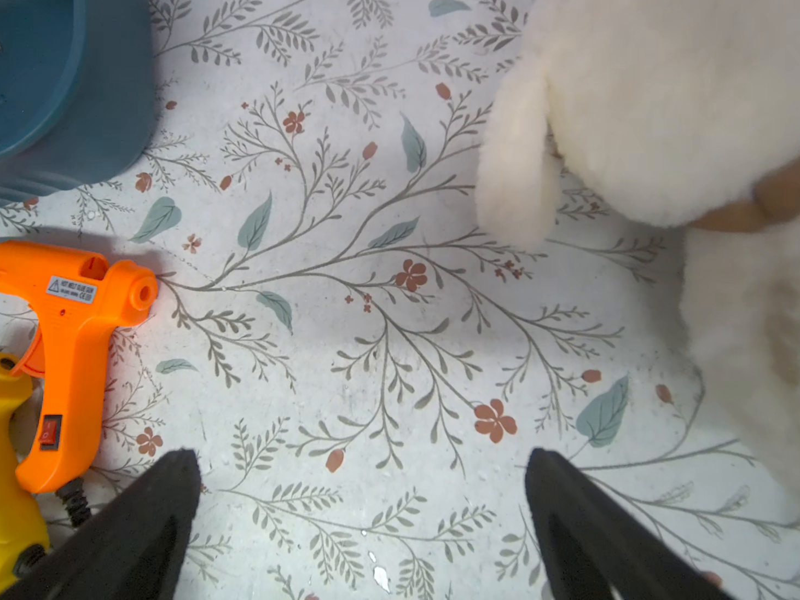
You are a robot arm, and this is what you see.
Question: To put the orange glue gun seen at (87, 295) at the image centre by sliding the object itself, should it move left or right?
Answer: right

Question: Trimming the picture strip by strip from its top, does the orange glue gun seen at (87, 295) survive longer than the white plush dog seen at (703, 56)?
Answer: yes

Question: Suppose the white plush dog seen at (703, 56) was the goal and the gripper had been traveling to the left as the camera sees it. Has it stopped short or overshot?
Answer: overshot

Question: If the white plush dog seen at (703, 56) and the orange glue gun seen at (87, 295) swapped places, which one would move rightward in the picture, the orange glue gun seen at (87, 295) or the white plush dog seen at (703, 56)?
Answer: the orange glue gun

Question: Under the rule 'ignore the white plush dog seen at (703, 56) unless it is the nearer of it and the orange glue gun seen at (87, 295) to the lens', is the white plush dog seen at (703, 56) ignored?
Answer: no

